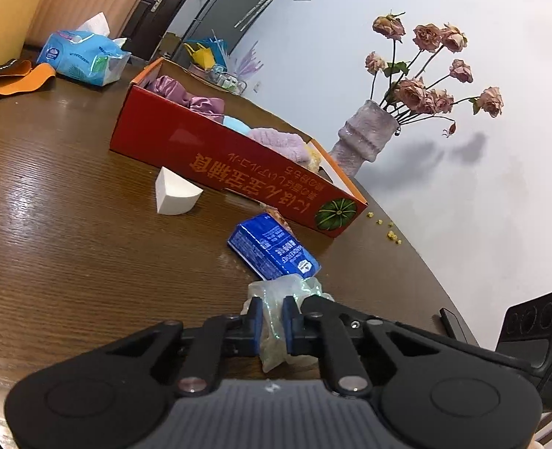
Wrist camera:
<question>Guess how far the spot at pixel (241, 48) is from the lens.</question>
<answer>around 237.9 centimeters</answer>
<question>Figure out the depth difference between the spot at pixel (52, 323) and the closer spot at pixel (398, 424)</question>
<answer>around 5.7 centimeters</answer>
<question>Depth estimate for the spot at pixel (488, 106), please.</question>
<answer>around 51.1 centimeters</answer>
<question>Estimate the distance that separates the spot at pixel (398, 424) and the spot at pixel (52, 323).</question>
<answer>around 14.9 centimeters</answer>
